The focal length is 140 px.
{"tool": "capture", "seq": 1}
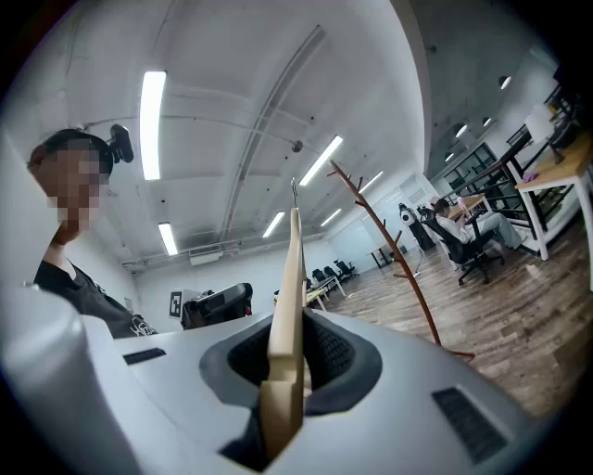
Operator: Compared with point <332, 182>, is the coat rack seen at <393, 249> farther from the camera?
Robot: no
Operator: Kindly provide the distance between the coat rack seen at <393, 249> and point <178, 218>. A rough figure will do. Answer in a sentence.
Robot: Taking depth into account, the coat rack seen at <393, 249> and point <178, 218> are 3.7 m apart.
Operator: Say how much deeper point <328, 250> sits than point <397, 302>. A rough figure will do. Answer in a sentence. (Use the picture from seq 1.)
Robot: From the viewpoint, point <328, 250> is farther than point <397, 302> by approximately 5.2 m.
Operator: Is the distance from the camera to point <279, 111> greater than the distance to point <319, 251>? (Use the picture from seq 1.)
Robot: no
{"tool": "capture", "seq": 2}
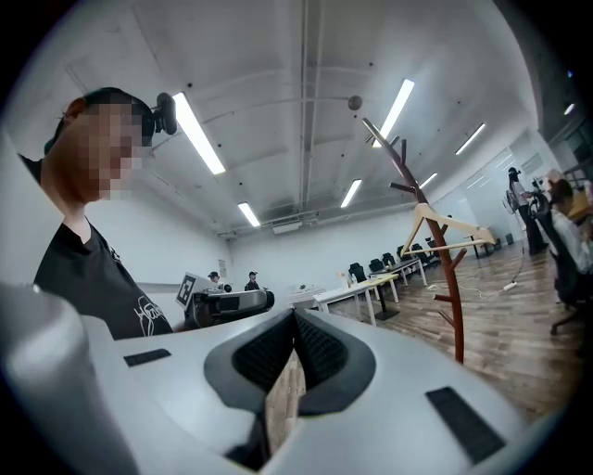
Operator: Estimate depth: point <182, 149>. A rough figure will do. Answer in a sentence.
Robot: The distance between the lens and point <182, 149> is 1.6 m.
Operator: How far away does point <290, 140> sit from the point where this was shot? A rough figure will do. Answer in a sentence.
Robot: In camera coordinates, point <290, 140> has a depth of 2.2 m.
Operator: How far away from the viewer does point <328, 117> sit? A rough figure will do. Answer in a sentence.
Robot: In camera coordinates, point <328, 117> has a depth of 2.1 m.
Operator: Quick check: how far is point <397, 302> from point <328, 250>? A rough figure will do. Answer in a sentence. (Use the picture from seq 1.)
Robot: The distance separating point <397, 302> and point <328, 250> is roughly 5.2 m.
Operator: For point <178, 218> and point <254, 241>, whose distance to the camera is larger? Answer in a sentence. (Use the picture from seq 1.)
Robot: Of point <178, 218> and point <254, 241>, the more remote from the camera is point <254, 241>.
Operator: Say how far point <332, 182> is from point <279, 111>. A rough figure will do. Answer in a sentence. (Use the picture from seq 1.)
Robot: Point <332, 182> and point <279, 111> are 3.6 m apart.
